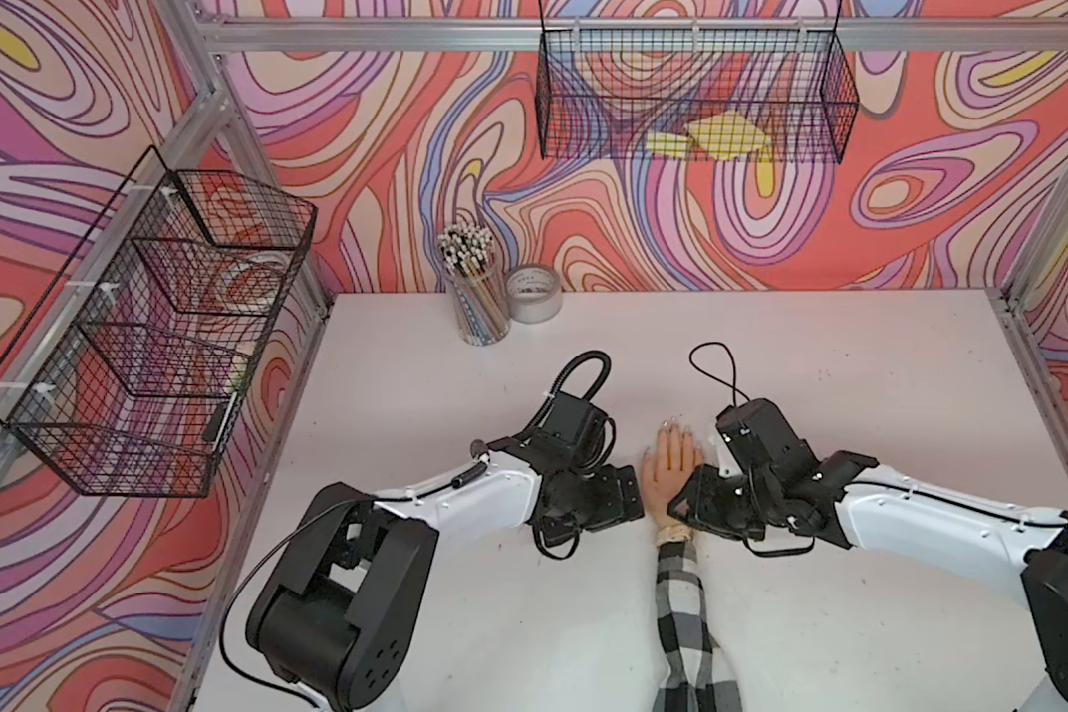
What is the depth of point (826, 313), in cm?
120.6
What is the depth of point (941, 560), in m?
0.564
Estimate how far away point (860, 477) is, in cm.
64.4
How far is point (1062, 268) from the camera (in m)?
1.156
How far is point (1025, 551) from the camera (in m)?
0.496
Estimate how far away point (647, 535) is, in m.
0.947
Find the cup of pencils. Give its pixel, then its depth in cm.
(479, 293), 108.5 cm
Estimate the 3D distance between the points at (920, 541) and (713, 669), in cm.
34.7
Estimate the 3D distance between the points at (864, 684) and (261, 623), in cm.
66.1
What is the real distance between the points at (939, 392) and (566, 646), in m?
0.660
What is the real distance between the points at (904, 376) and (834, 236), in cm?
25.6
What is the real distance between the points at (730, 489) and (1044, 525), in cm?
33.3
